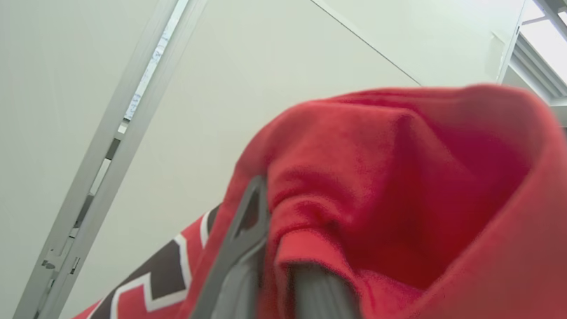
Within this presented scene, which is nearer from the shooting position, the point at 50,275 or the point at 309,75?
the point at 50,275

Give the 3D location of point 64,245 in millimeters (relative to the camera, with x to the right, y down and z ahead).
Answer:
(-423, 167, 634)

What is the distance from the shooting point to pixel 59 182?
62.3 cm

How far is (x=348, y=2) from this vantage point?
904mm

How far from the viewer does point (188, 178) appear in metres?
0.737

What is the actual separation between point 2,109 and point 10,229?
0.218 metres

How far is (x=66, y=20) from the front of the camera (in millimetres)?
603

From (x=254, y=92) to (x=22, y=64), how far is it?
0.454 metres

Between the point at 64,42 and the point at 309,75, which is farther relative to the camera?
the point at 309,75

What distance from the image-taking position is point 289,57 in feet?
2.730

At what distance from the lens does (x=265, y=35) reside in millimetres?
798

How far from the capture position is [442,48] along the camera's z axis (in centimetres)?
109.1

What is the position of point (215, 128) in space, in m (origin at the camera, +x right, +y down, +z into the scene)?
(-0.152, -0.068, 0.756)

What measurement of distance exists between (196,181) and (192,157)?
54 mm

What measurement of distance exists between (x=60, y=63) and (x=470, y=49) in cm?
118.7

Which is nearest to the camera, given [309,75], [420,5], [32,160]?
[32,160]

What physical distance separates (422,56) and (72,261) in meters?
1.055

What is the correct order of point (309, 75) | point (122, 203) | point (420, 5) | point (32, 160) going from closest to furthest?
point (32, 160) → point (122, 203) → point (309, 75) → point (420, 5)

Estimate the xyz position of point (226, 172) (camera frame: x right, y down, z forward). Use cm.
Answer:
(-13.1, 2.9, 77.2)

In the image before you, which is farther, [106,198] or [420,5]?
[420,5]

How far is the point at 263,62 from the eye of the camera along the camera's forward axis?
0.801 metres

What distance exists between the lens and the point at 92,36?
627 millimetres

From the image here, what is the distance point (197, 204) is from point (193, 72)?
0.287 m
